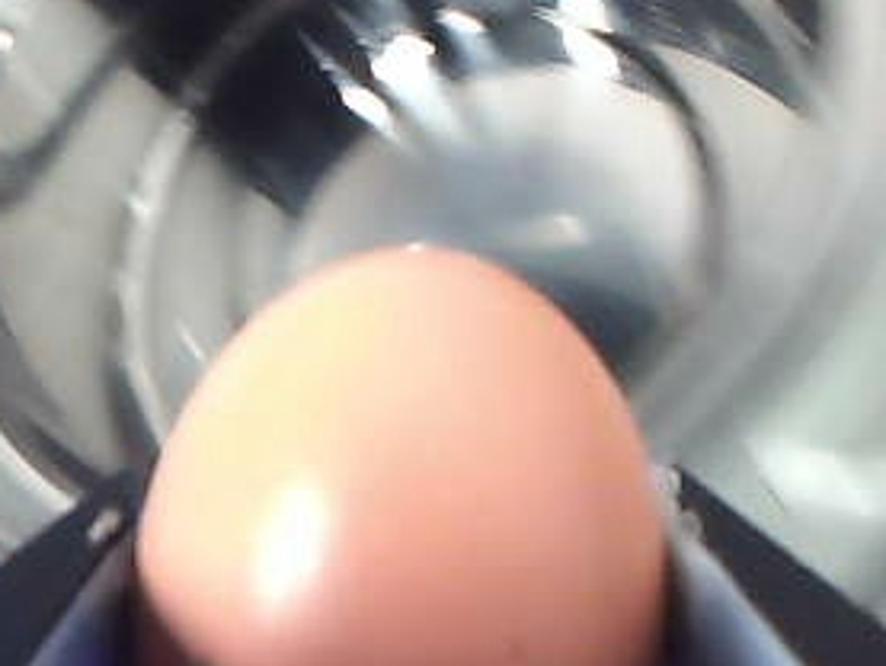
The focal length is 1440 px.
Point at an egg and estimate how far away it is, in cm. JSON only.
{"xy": [398, 632], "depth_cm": 9.7}
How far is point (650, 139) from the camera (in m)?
0.396
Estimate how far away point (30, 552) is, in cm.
11.0
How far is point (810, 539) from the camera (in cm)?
26.4
